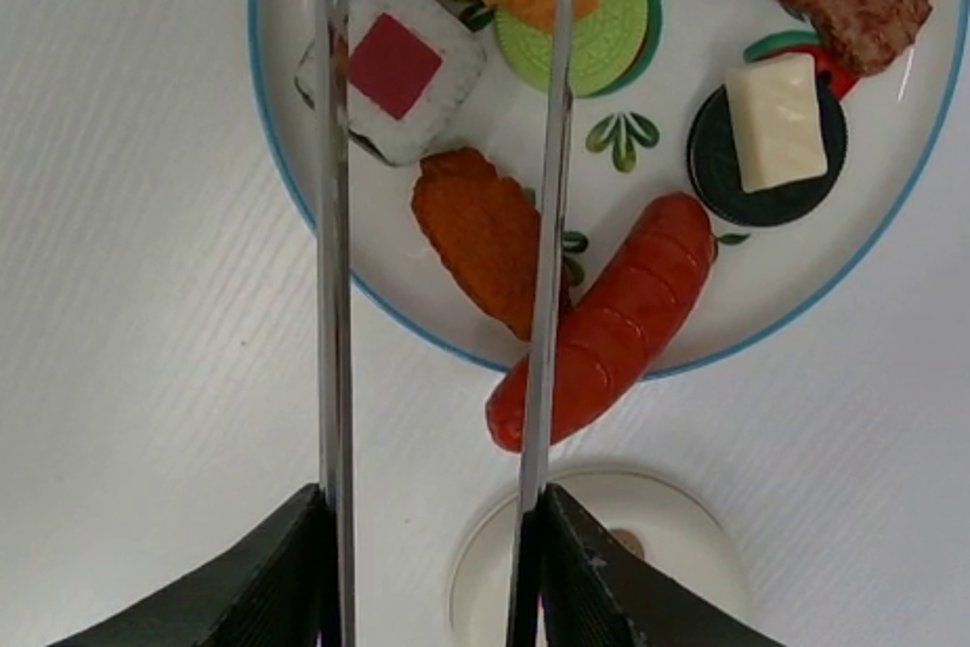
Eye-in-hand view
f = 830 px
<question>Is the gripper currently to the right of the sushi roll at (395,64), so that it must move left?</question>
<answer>yes</answer>
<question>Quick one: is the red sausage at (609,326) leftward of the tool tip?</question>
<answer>no</answer>
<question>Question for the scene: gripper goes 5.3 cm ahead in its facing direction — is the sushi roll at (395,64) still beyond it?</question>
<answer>yes</answer>
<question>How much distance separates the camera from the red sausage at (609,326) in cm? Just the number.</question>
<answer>23.5</answer>
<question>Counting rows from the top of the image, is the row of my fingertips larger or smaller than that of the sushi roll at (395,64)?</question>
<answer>larger</answer>
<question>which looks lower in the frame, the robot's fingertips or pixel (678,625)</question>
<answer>pixel (678,625)</answer>
